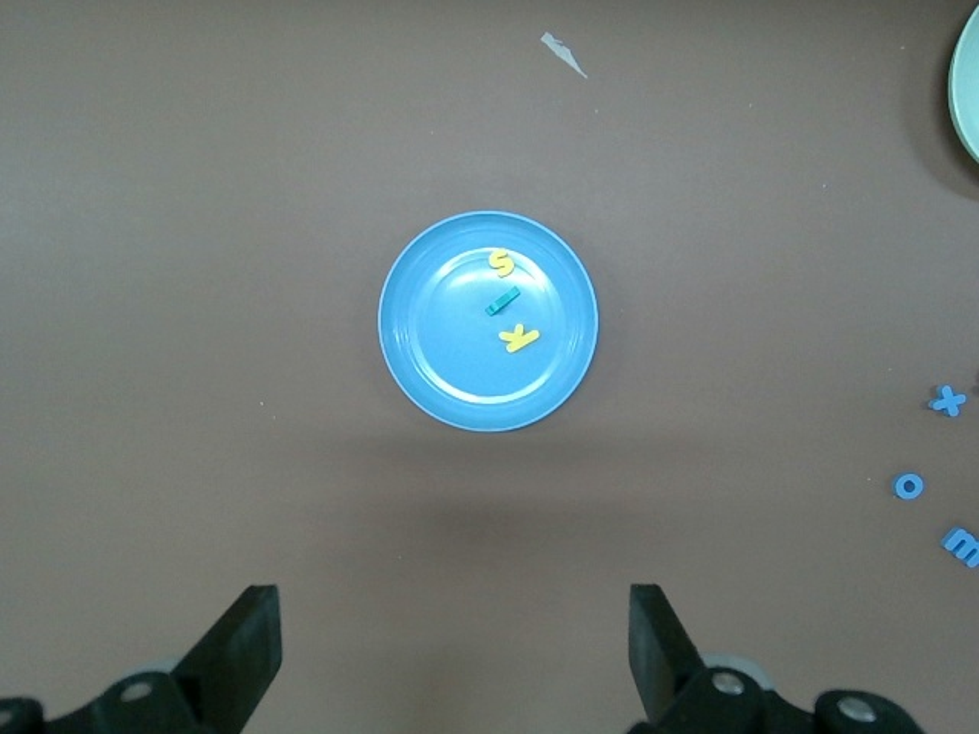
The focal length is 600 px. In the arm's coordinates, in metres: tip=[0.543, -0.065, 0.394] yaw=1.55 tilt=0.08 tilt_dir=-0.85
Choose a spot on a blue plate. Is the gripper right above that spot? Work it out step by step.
Blue plate: at (444, 344)
Going straight down, the gripper lands at: (507, 381)
Offset right in the picture ≈ -0.058 m
Offset up in the picture ≈ 0.035 m
Picture right, in the arm's axes = (cos(yaw), sin(yaw)) = (cos(1.55), sin(1.55)) = (0.021, 1.000)
Picture up, in the arm's axes = (-sin(yaw), cos(yaw)) = (-1.000, 0.021)
Move = offset right × picture right + offset up × picture up = -0.058 × (0.021, 1.000) + 0.035 × (-1.000, 0.021) = (-0.036, -0.057) m
Goal = tip + move = (0.543, -0.065) + (-0.036, -0.057) = (0.507, -0.122) m
Length of the move = √((-0.036)² + (-0.057)²) = 0.067 m
Lined up (within 0.02 m)? 0.067 ≥ 0.02, so no
